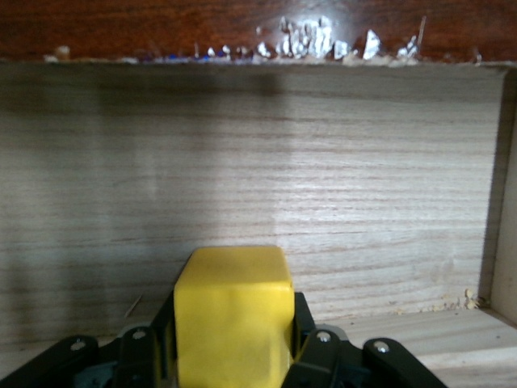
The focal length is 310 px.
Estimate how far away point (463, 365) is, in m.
0.160
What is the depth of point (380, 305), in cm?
19.2
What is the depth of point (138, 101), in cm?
15.6
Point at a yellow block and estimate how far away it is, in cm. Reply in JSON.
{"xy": [234, 293], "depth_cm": 12.8}
